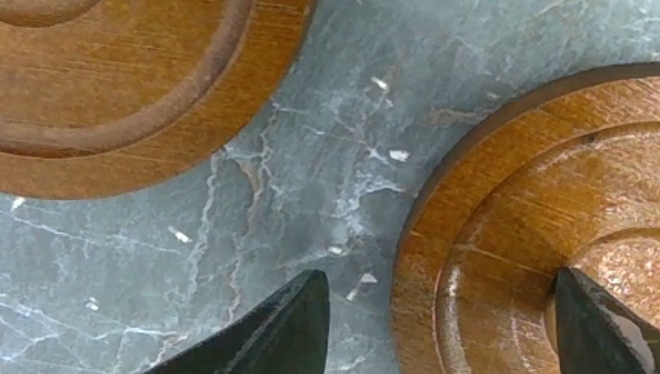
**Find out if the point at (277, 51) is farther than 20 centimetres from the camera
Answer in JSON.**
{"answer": false}

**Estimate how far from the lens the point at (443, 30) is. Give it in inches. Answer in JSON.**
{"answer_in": 5.2}

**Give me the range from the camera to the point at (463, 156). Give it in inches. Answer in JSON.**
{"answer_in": 5.2}

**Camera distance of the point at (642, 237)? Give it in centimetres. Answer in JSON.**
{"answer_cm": 13.3}

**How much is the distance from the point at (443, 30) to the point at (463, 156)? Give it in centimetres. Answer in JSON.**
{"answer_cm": 2.5}

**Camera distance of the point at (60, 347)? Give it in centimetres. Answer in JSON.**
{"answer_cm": 17.7}

